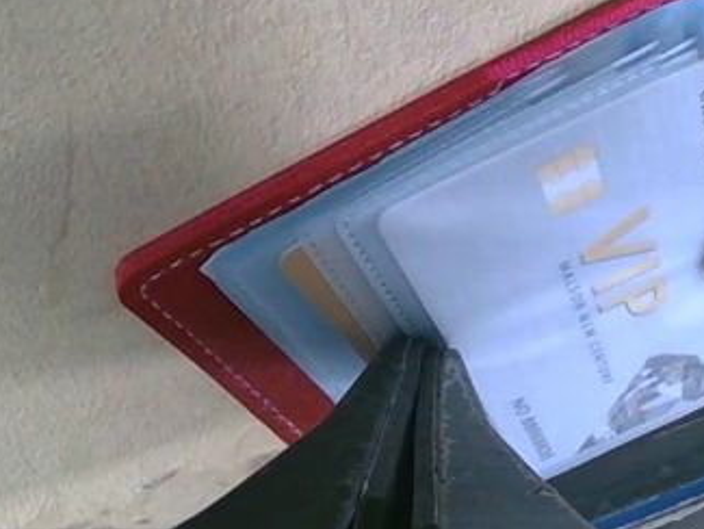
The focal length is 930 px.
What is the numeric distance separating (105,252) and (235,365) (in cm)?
3.0

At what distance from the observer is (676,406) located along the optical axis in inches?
7.13

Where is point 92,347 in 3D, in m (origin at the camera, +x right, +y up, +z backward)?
(-0.036, -0.012, -0.140)

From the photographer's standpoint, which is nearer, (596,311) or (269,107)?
(269,107)

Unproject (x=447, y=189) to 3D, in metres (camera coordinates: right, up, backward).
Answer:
(0.013, 0.010, -0.126)

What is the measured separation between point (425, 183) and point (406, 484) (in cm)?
4.5

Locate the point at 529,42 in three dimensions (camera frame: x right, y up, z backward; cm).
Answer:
(2.3, 2.9, -11.9)

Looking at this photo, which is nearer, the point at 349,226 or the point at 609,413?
the point at 349,226

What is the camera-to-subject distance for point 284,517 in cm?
8.2

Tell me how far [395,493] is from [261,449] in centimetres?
8.8

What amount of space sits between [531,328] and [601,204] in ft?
0.09

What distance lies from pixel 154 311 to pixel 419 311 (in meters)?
0.04

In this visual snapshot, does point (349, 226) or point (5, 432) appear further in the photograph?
point (5, 432)

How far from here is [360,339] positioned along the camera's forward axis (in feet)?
0.48

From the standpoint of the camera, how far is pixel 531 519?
80mm

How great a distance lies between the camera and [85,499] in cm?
17.1

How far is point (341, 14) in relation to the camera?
4.24 inches

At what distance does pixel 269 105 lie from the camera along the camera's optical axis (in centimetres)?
11.5

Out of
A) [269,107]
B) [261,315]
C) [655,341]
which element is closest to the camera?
[269,107]

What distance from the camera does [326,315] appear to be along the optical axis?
0.14 meters

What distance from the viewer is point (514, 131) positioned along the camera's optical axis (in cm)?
12.2

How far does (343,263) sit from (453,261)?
0.02 metres

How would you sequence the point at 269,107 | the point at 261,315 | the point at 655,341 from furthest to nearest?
the point at 655,341, the point at 261,315, the point at 269,107
